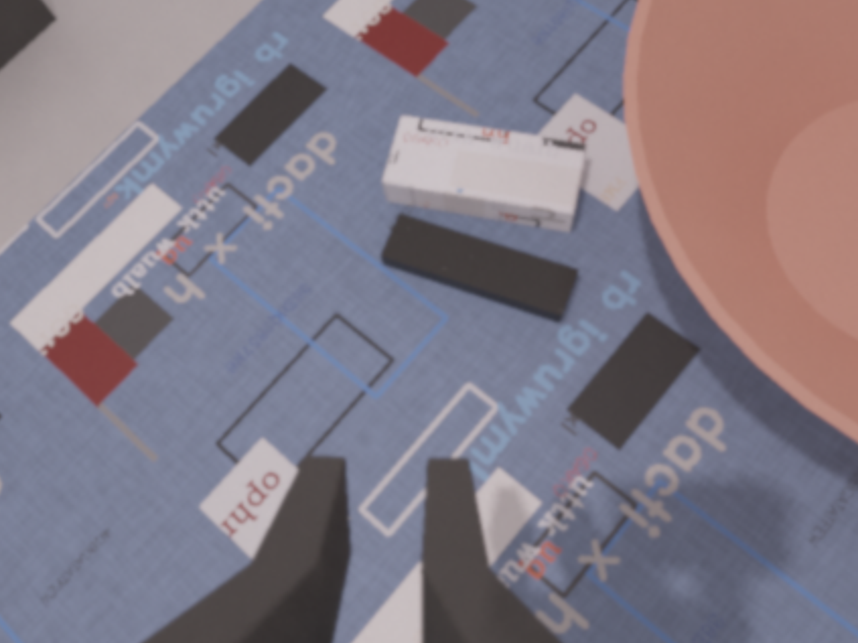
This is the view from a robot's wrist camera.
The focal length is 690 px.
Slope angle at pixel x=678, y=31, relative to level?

50 deg

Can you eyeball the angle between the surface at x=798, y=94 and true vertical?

43 deg

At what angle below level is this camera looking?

68 deg

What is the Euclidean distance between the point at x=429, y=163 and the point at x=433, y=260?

4.1 cm

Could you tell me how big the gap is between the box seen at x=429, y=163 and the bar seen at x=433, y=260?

0.9 cm

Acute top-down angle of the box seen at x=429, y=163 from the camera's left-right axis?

14 deg

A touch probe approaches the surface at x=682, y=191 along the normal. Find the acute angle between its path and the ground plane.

41 deg

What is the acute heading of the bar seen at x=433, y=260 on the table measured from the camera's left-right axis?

22 deg

